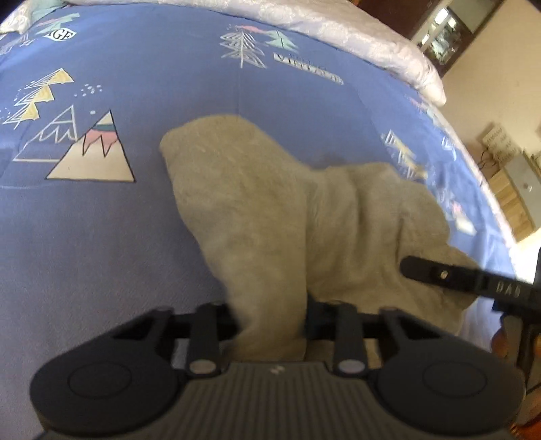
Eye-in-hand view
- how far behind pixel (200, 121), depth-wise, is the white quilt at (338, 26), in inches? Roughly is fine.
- It's 16 inches deeper.
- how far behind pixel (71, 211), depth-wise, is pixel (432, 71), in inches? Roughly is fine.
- It's 23 inches deeper.
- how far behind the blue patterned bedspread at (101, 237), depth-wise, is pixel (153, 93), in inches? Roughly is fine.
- It's 4 inches deeper.
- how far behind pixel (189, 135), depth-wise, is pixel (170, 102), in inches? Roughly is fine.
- It's 3 inches deeper.
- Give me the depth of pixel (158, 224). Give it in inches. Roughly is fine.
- About 7 inches from the camera.
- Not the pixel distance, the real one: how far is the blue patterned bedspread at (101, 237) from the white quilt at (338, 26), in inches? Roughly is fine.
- Estimated: 33 inches.
